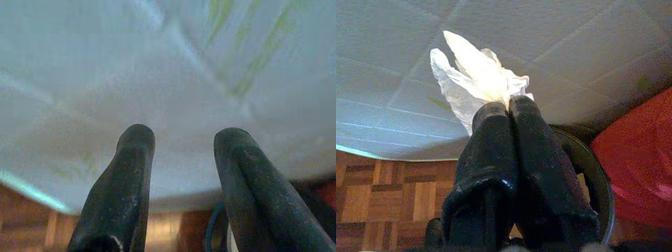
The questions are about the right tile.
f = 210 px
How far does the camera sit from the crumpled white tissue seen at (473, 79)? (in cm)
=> 11.1 cm
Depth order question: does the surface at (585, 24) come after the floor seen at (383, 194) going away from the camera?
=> no
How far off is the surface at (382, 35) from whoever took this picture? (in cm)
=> 17.6 cm
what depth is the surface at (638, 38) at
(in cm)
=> 20.7 cm
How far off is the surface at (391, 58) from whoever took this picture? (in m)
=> 0.206 m
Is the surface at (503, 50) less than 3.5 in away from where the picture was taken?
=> no
